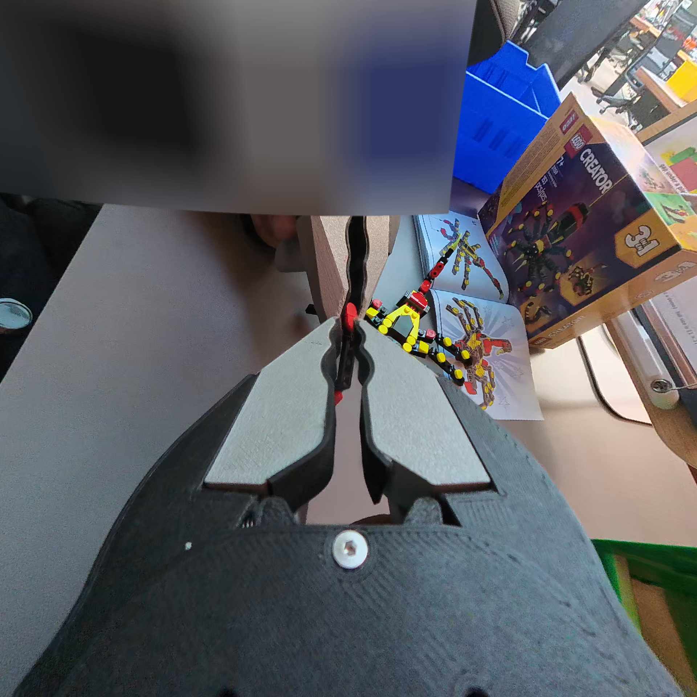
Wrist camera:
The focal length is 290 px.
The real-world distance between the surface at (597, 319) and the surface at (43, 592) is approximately 404 millimeters.
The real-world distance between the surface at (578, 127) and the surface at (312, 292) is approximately 297 millimeters.
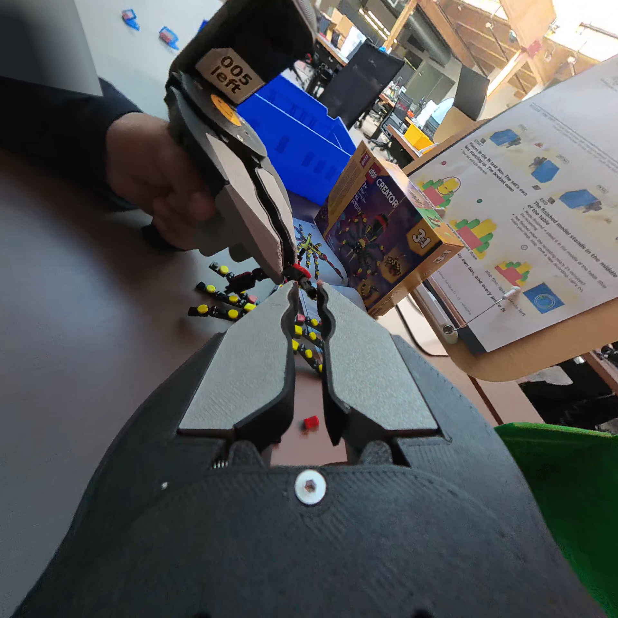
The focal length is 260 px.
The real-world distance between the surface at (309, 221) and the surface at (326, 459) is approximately 352 millimeters.
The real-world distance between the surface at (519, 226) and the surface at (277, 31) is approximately 333 millimeters.
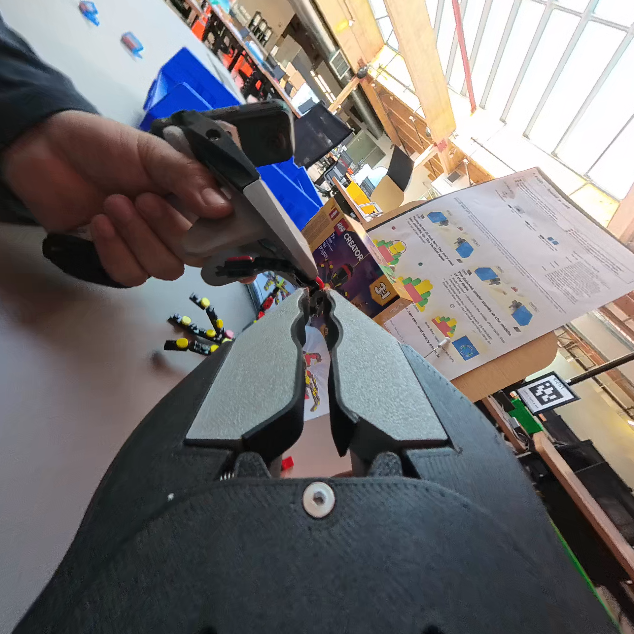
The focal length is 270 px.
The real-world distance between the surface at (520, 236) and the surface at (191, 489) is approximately 565 millimeters.
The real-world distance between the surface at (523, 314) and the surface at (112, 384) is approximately 484 millimeters.
